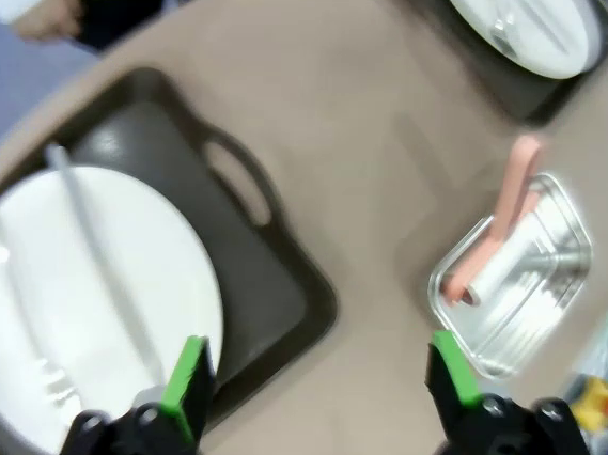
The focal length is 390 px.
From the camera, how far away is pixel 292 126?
34.6 cm

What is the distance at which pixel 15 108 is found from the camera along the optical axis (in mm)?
964

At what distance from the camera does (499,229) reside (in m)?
0.28

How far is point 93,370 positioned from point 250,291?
156mm

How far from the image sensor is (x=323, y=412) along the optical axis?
321 mm

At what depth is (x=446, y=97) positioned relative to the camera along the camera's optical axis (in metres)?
0.38

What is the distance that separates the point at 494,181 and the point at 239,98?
0.886ft

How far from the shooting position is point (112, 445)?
0.08 meters

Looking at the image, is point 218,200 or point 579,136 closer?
point 218,200

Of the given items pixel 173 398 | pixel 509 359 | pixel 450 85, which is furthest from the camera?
pixel 450 85

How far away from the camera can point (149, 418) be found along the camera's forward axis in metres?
0.09

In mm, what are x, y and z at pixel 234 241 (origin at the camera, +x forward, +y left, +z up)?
(324, 59, -12)

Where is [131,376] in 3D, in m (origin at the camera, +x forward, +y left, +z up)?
(0.287, 0.145, -0.124)

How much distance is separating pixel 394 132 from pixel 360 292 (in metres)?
0.15

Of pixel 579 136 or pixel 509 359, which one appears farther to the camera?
pixel 579 136

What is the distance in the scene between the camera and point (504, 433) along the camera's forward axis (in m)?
0.08

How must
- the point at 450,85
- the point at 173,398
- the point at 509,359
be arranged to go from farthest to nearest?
the point at 450,85 → the point at 509,359 → the point at 173,398

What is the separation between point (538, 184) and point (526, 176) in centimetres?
11.9

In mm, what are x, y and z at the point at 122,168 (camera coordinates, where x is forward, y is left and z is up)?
(317, 161, 53)

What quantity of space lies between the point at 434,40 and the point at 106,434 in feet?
1.46

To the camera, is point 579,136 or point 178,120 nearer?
point 178,120

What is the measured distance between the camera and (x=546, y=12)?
0.42 metres

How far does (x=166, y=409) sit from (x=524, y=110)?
0.46m
